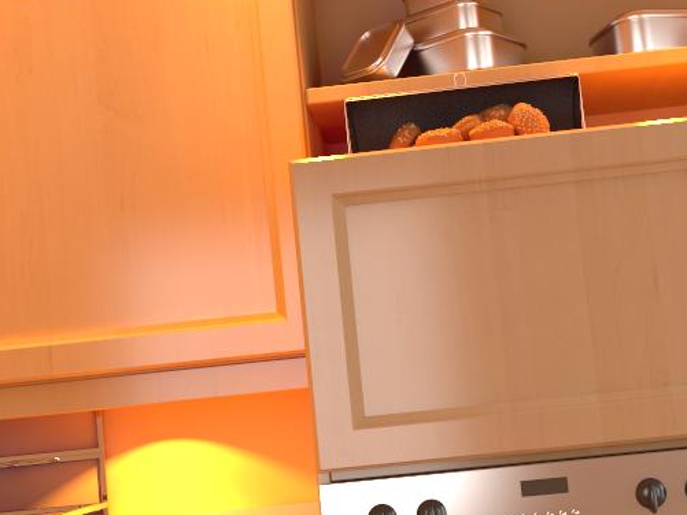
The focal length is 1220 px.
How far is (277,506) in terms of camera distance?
215cm

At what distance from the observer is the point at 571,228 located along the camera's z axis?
1.57 metres

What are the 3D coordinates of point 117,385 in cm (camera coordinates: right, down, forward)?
(-35, 20, 190)

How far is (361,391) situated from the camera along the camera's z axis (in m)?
1.57

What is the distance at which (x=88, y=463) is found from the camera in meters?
2.20

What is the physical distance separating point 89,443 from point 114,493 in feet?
0.33

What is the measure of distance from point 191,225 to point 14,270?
0.29m

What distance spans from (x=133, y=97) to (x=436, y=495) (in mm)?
813

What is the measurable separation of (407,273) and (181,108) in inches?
21.2

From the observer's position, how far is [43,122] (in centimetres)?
194

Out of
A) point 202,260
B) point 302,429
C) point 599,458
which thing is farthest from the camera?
point 302,429

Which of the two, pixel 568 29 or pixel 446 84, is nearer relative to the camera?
pixel 446 84

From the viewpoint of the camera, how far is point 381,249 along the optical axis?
1.60 m

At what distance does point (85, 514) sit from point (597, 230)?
1119 mm

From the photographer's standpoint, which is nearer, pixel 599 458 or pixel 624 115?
pixel 599 458

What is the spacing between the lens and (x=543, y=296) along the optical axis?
1.57 m

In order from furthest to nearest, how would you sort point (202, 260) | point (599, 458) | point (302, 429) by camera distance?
point (302, 429), point (202, 260), point (599, 458)

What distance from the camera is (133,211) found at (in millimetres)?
1912

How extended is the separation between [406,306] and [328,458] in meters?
0.22

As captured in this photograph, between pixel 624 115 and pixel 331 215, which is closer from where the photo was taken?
pixel 331 215

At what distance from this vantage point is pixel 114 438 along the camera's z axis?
2.20 m

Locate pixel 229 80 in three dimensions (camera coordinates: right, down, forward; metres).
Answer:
(-0.18, -0.28, 1.92)

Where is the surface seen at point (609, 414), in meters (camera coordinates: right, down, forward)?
(0.34, 0.20, 1.53)
